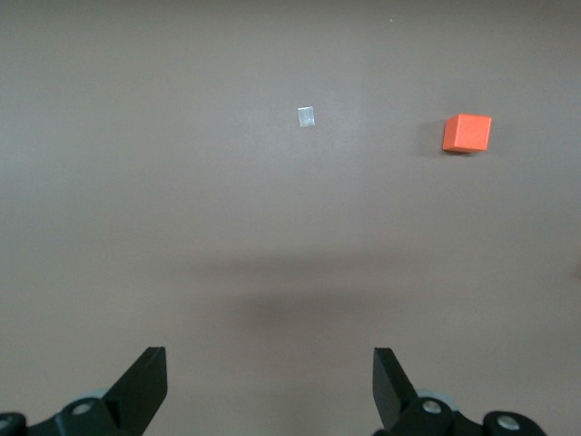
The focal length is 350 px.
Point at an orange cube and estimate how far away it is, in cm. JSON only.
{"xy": [467, 132], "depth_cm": 52.6}
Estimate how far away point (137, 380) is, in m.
0.123
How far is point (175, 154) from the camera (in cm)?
57.8
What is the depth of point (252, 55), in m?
0.553
